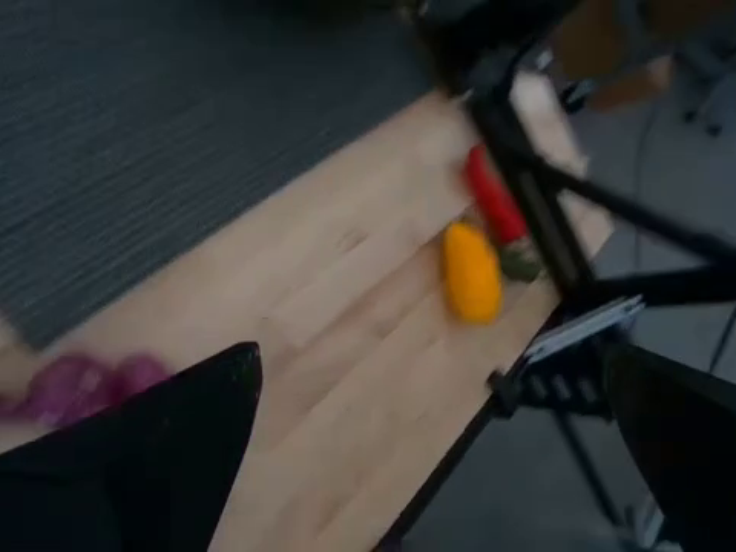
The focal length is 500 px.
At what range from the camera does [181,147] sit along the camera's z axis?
0.412m

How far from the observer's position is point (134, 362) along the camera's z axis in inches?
13.50

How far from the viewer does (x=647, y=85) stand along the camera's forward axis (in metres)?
2.108

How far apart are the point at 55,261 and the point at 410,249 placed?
0.320 metres

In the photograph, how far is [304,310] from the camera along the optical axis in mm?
459

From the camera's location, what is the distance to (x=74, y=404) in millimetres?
295

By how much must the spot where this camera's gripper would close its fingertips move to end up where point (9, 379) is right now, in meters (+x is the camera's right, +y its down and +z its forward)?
(-0.250, 0.048, 0.225)

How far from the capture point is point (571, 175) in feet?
1.873

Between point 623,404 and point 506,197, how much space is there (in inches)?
22.18

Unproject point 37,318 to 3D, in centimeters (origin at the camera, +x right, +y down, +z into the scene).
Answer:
(-22.4, 2.9, 34.6)

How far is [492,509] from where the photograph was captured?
1755 mm

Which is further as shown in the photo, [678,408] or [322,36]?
[322,36]

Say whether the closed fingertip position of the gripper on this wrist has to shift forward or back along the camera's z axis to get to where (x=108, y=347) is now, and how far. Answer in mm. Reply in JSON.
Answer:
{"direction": "forward", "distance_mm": 259}

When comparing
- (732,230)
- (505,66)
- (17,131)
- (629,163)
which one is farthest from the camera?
(732,230)

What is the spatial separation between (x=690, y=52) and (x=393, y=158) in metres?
3.341

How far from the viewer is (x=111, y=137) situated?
0.383m

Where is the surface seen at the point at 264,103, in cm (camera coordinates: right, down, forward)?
(-9.4, -15.7, 45.6)

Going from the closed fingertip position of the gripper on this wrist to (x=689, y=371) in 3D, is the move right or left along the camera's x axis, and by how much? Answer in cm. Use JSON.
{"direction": "right", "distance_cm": 4.2}

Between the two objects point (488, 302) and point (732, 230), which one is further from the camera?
point (732, 230)

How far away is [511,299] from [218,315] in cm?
36.8

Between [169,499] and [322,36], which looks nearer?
[169,499]

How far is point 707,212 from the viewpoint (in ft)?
9.767

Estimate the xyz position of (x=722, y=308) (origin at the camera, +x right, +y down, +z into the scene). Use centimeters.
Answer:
(223.2, 20.7, 298.2)

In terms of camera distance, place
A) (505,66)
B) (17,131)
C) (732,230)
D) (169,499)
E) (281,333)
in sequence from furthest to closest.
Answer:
(732,230)
(505,66)
(281,333)
(17,131)
(169,499)

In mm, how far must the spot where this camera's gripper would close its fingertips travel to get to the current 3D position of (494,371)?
507

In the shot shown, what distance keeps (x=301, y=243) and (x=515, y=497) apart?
1.727 meters

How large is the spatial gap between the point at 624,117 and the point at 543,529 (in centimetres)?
202.7
